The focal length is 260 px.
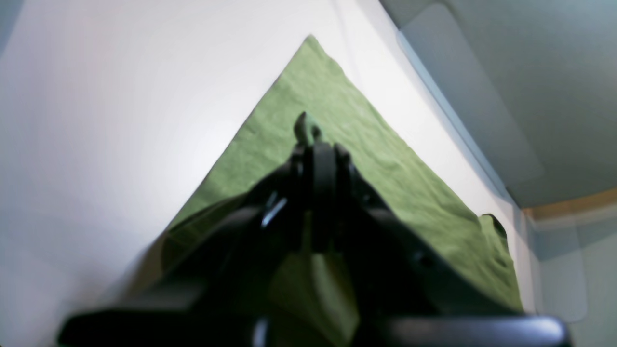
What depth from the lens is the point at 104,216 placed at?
0.594 ft

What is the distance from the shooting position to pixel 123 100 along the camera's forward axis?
215 mm

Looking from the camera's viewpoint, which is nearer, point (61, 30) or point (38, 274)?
point (38, 274)

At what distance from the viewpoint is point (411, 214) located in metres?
0.41

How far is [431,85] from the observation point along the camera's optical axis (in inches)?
25.25

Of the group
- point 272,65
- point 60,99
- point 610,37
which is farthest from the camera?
point 610,37

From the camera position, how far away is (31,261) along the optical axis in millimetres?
152

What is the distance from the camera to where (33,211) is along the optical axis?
160 millimetres

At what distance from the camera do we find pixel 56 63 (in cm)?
19.5

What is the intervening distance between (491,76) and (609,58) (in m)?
0.20

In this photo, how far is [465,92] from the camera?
64.4cm

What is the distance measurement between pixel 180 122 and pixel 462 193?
0.54 m

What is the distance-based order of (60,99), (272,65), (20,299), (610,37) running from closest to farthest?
1. (20,299)
2. (60,99)
3. (272,65)
4. (610,37)

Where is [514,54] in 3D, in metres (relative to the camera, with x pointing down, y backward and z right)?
(-0.263, -0.559, 0.433)

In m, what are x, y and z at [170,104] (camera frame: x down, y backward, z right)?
(-0.065, -0.238, -0.130)

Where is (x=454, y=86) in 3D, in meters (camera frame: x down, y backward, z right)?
(-0.224, -0.646, 0.349)

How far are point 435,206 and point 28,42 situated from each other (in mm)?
529

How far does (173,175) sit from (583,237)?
985mm

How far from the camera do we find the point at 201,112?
9.98 inches

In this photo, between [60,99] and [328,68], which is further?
[328,68]

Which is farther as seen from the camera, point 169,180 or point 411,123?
point 411,123

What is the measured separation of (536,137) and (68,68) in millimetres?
863

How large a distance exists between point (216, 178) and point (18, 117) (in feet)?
0.44
